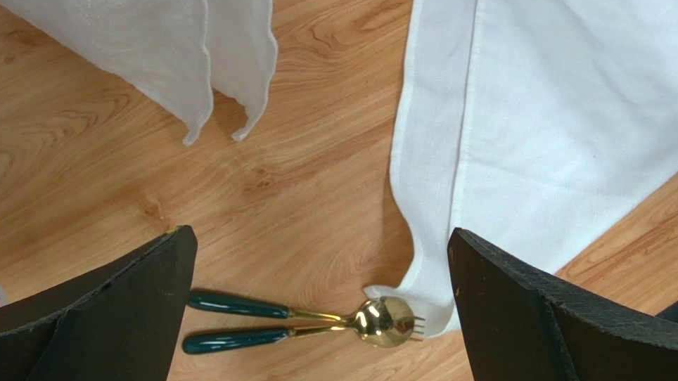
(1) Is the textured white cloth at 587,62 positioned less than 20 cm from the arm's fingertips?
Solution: No
